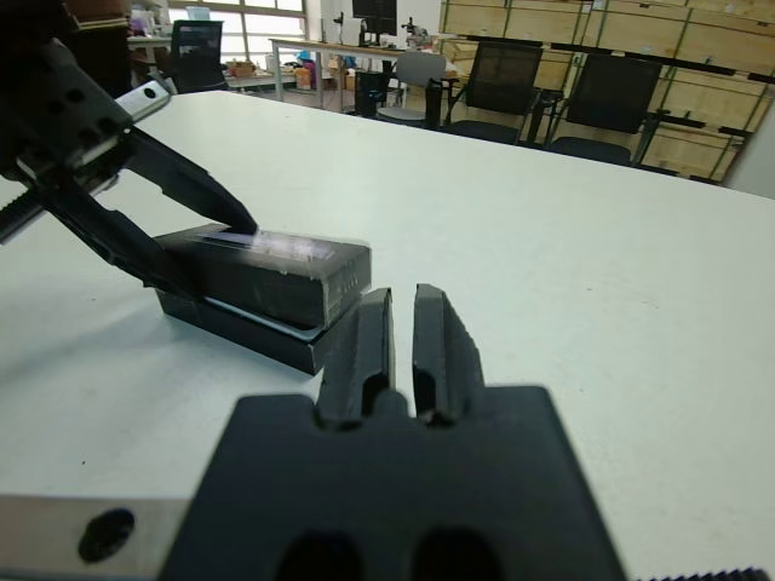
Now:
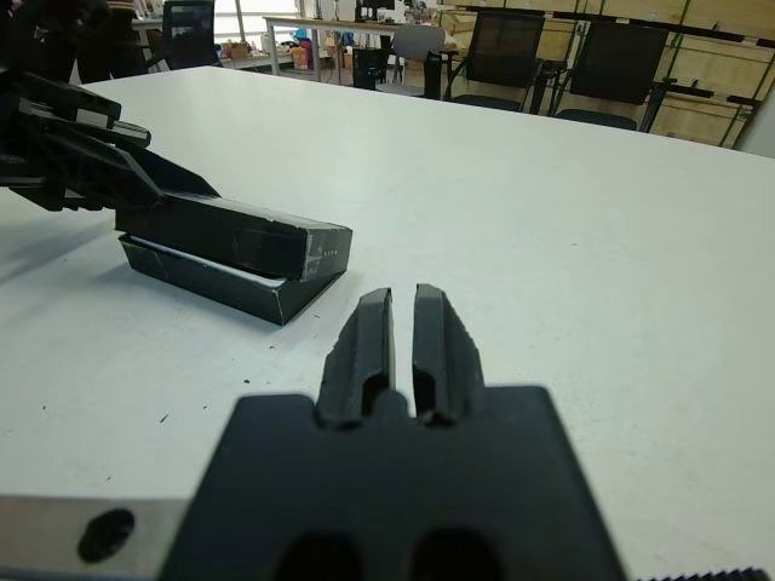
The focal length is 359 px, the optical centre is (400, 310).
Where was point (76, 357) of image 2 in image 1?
[116, 407]
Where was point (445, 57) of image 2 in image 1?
[445, 84]
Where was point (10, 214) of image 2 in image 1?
[34, 248]
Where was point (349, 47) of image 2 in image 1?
[351, 70]
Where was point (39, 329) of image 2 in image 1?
[75, 376]
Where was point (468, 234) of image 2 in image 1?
[483, 278]
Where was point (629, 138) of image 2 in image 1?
[629, 178]
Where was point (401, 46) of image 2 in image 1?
[403, 73]
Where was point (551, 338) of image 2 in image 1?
[570, 390]
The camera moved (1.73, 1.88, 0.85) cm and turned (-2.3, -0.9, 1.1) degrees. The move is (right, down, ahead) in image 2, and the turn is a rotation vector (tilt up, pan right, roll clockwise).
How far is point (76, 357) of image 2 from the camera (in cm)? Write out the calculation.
Match in image 1: (116, 407)
Lens distortion: small
With the camera's turn undone = (116, 407) rotated by (2.3, 0.9, -1.1) degrees = (130, 396)
Shift in x = 130 - 76 = 54 px
Pixels from centre = 130 - 400 = -270 px
Depth = (focal length * move right - pixels from centre * move ahead) / shift = (359 * 1.73 - (-270) * 0.85) / 54 = (621.07 - (-229.5)) / 54 = 850.57 / 54 = 15.8 cm
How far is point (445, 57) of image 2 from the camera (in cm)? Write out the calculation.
Match in image 1: (445, 84)
Lens distortion: small
With the camera's turn undone = (445, 84) rotated by (2.3, 0.9, -1.1) degrees = (447, 62)
Shift in y = 62 - 57 = 5 px, too small to triangulate
Estimated depth ≈ 206.0 cm
